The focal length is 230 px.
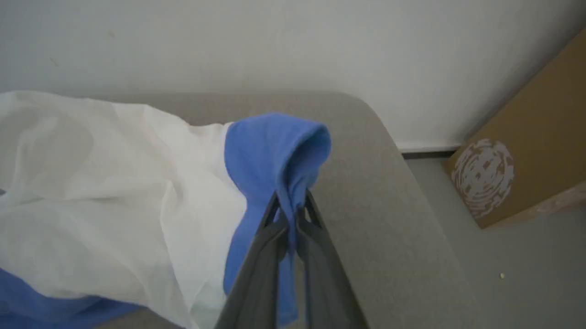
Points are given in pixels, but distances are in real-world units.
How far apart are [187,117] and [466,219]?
113.3 cm

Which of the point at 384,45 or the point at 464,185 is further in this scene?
the point at 464,185

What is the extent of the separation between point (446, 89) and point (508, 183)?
1.714ft

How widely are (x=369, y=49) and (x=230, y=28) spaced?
26.5 cm

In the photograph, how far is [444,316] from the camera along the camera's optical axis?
0.662 feet

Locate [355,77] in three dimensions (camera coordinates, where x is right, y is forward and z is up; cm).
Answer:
(14.0, 49.5, 18.6)

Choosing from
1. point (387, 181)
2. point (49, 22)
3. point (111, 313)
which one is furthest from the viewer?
point (49, 22)

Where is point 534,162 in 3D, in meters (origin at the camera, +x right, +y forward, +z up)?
(0.789, 0.697, 0.000)

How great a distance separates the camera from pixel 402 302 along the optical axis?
20.4cm

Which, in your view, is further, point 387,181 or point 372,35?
point 372,35

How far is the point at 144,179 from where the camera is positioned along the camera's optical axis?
0.670 ft

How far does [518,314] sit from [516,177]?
0.437 m

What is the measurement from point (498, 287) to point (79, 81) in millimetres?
1213

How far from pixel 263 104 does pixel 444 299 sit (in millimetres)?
328

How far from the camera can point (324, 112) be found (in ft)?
1.197

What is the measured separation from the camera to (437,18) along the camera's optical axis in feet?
1.355

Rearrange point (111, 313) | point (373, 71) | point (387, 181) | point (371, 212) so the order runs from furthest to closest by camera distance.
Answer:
point (373, 71) → point (387, 181) → point (371, 212) → point (111, 313)

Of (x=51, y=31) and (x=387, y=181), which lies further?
(x=51, y=31)

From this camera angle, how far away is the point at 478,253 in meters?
0.809

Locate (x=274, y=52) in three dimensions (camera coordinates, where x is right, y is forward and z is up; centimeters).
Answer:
(-3.1, 42.8, 20.8)

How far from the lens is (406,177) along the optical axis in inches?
11.93

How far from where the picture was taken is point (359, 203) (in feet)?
0.867

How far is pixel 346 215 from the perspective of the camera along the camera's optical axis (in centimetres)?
25.2
